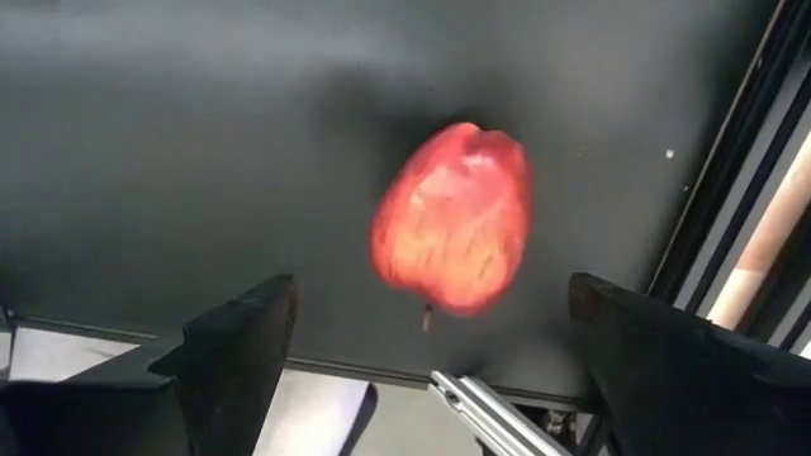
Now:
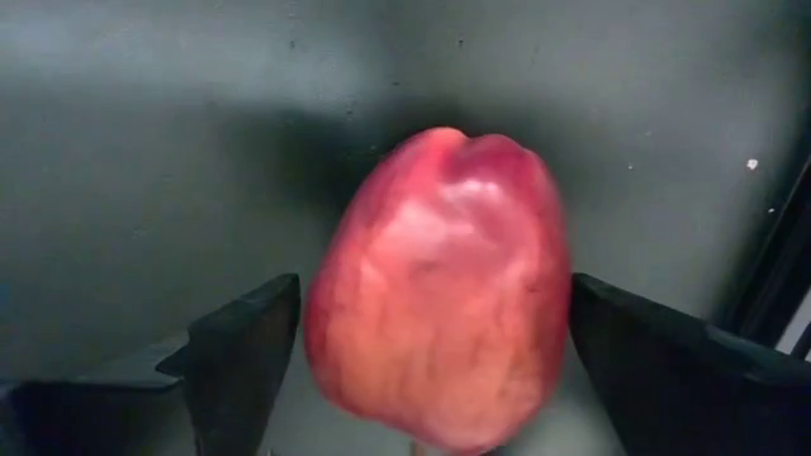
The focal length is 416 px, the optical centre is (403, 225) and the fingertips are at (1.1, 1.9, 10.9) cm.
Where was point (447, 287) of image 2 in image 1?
[458, 211]
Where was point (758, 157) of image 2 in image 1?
[677, 150]
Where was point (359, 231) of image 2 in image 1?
[410, 177]
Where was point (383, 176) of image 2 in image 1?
[427, 148]
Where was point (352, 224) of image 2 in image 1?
[407, 173]
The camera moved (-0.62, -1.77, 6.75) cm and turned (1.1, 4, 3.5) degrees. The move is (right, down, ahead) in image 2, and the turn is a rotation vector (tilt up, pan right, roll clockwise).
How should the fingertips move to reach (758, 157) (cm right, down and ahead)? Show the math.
In image 1: (677, 150)
Lens distortion: small
With the camera's turn undone = (677, 150) rotated by (-1.1, -4, -3.5) degrees = (632, 146)
Disparity in x = 632 - 758 = -126 px
Pixels from centre = 632 - 403 = 229 px
Depth = (focal length * move right - pixels from centre * move ahead) / disparity = (416 * (-0.62) - 229 * 6.75) / (-126) = (-257.92 - 1545.75) / (-126) = -1803.67 / (-126) = 14.3 cm
Right of the camera ~ 12.4 cm
Down from the camera ~ -2.4 cm
Offset = (right, down, depth) - fingertips = (12.4, -2.4, 14.3) - (1.1, 1.9, 10.9) = (11.3, -4.3, 3.4) cm
Is that point where the fingertips would close? no
